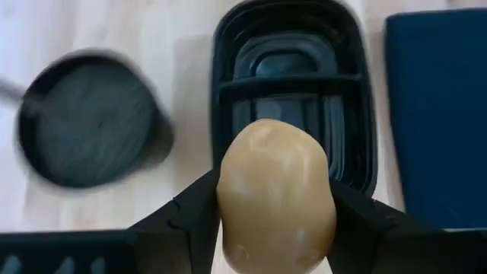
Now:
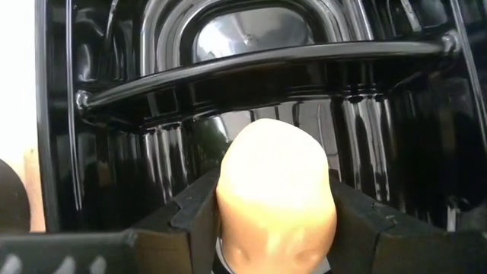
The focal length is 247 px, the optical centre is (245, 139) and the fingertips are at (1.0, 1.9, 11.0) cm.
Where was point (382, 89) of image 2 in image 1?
[341, 92]
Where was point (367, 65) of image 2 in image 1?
[334, 81]
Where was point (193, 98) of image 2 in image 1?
[254, 90]
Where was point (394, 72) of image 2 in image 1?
[343, 84]
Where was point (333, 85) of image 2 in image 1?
[319, 88]
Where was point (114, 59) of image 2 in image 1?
[227, 69]
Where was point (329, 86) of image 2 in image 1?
[317, 88]
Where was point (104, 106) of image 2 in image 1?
[223, 88]
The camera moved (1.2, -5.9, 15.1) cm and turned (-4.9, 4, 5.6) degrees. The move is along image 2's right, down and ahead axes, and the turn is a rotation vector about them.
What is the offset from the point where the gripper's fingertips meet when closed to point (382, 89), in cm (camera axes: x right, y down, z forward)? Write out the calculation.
In image 1: (341, 92)
Lens distortion: small
Without the rotation = (341, 92) rotated by (4.9, -4, -5.6) degrees = (317, 63)
Shift in x = 317 − 382 = -65 px
Pixels from centre = 317 − 245 = 72 px
Depth = (focal length × move right − pixels from centre × move ahead) / shift = (247 × 1.2 − 72 × 15.1) / (-65) = (296.4 − 1087.2) / (-65) = -790.8 / (-65) = 12.2 cm
Right of the camera = (x − centre x) × depth / focal length = (382 − 245) × 12.2 / 247 = 6.8 cm
Down from the camera = (y − centre y) × depth / focal length = (89 − 139) × 12.2 / 247 = -2.5 cm
From the fingertips = (right, down, depth) − fingertips = (6.8, -2.5, 12.2) − (1.0, 1.9, 11.0) = (5.8, -4.4, 1.2) cm
If I closed now, would that point be between the fingertips? no
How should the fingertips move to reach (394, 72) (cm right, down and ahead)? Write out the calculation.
In image 1: (343, 84)
Lens distortion: small
Without the rotation = (343, 84) rotated by (4.9, -4, -5.6) degrees = (319, 54)
Shift in x = 319 − 394 = -75 px
Pixels from centre = 319 − 245 = 74 px
Depth = (focal length × move right − pixels from centre × move ahead) / shift = (247 × 1.2 − 74 × 15.1) / (-75) = (296.4 − 1117.4) / (-75) = -821 / (-75) = 10.9 cm
Right of the camera = (x − centre x) × depth / focal length = (394 − 245) × 10.9 / 247 = 6.6 cm
Down from the camera = (y − centre y) × depth / focal length = (72 − 139) × 10.9 / 247 = -3.0 cm
From the fingertips = (right, down, depth) − fingertips = (6.6, -3.0, 10.9) − (1.0, 1.9, 11.0) = (5.6, -4.9, -0.1) cm
If I closed now, would that point be between the fingertips? no
